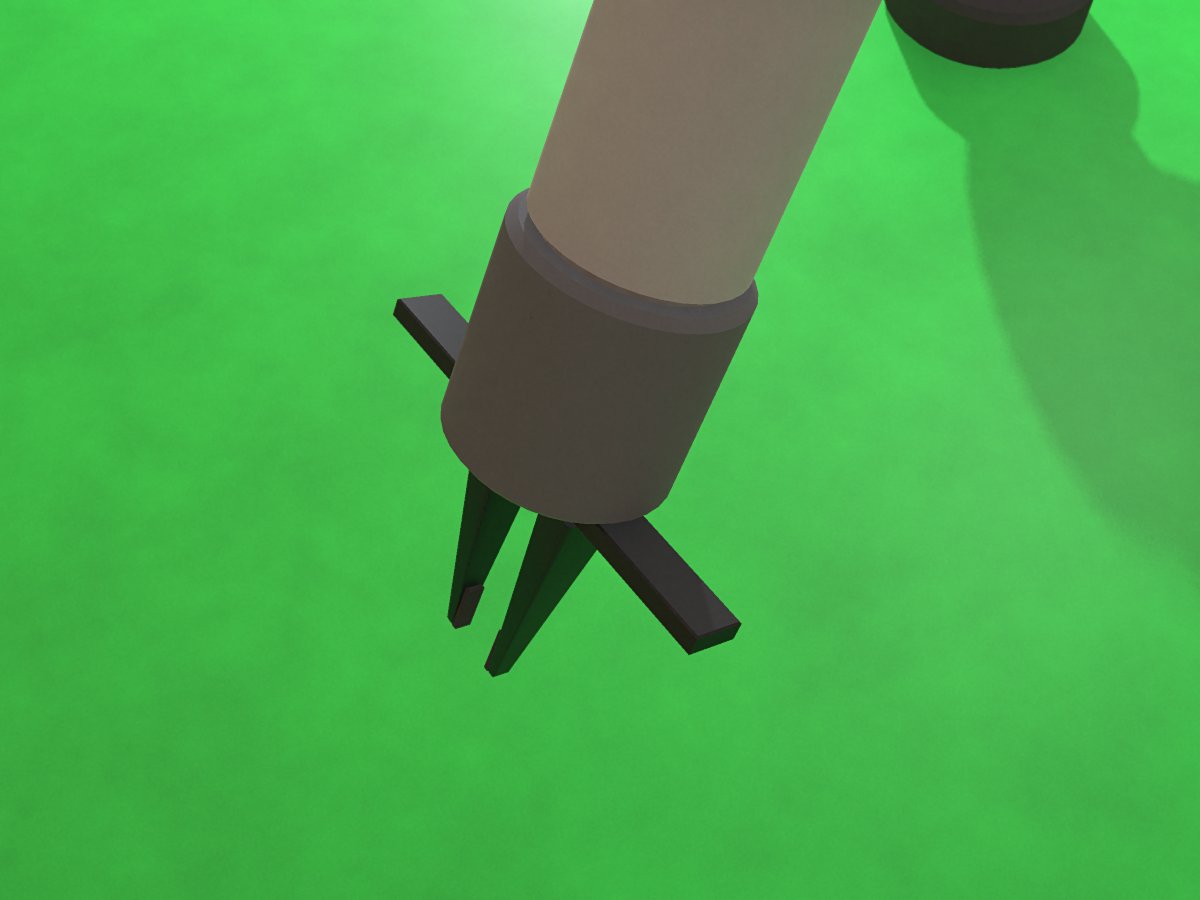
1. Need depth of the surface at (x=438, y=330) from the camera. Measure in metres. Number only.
0.374
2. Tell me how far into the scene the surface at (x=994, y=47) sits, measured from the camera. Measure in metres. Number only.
0.727
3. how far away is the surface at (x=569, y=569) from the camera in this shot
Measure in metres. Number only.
0.357
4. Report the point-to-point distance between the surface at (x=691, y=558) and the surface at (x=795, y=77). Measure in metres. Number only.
0.324
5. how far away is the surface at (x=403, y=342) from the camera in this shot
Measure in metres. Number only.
0.630
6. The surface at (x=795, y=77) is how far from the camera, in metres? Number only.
0.270
